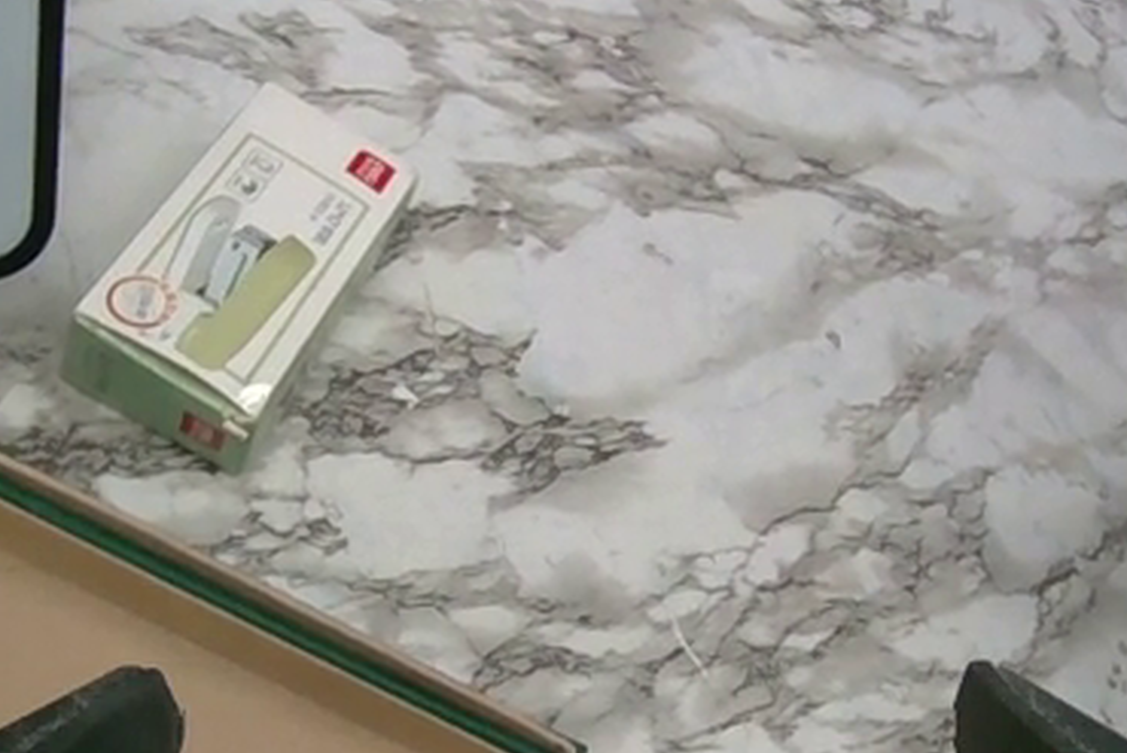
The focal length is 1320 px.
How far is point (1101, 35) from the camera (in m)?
0.730
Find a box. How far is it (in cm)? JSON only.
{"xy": [205, 315], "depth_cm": 35.4}
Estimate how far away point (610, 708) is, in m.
0.400
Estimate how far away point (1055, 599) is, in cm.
51.2
